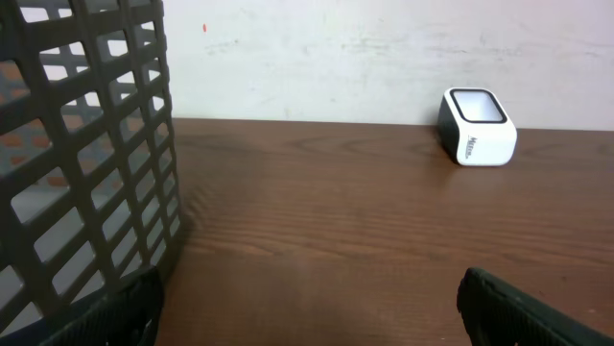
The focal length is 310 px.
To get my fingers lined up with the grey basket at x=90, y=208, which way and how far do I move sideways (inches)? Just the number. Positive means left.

+5

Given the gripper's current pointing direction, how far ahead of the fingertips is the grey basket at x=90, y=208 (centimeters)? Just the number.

7

